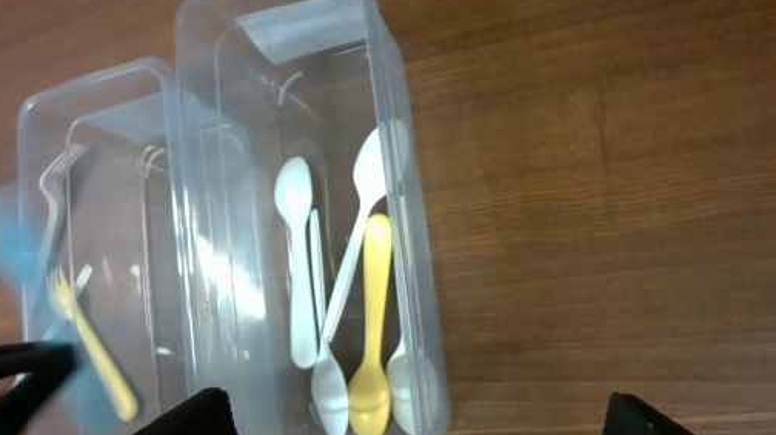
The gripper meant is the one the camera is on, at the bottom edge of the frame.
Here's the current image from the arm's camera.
The sideways correction needed to align the end effector with the yellow plastic fork located at <91, 348> is 28.2 cm left.
The forward distance from the fingertips along the approach axis to the yellow plastic fork located at <91, 348> is 27.2 cm.
